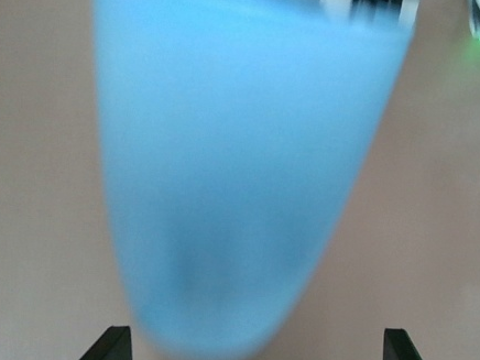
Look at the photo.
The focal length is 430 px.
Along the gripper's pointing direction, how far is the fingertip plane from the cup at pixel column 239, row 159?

2.0 in from the fingertips.

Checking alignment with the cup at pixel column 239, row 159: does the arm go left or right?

Confirmed: left.

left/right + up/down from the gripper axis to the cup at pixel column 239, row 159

You'd move 0.5 in to the left and 2.6 in up.

